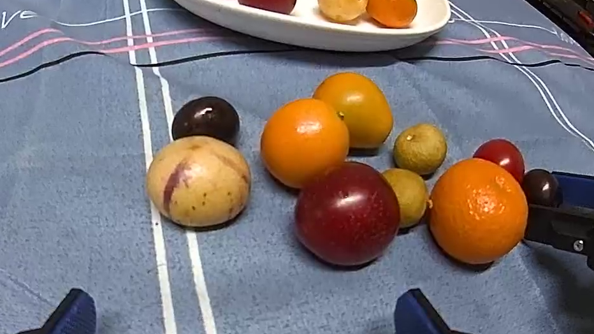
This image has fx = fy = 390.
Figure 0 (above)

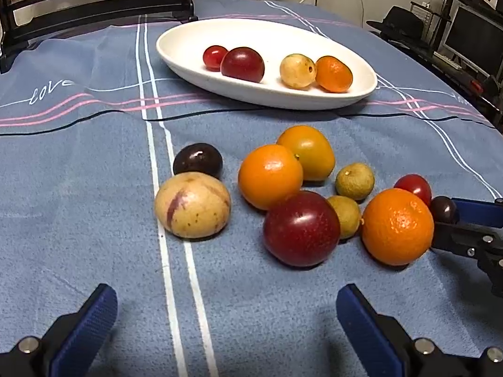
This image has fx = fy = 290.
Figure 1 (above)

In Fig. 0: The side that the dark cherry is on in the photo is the right.
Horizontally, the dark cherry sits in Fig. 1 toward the right.
